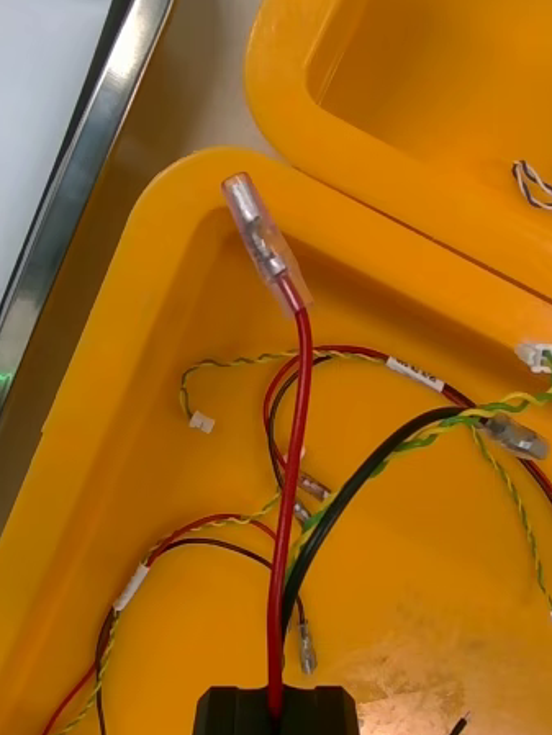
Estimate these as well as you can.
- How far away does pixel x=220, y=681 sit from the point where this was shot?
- Around 26.8 cm.
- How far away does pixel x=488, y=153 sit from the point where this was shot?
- Around 22.5 cm.
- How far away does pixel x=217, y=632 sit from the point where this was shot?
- Around 26.3 cm.
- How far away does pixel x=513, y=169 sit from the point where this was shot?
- Around 22.5 cm.
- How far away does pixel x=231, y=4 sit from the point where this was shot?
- Around 21.9 cm.
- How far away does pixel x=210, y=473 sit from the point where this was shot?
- Around 24.8 cm.
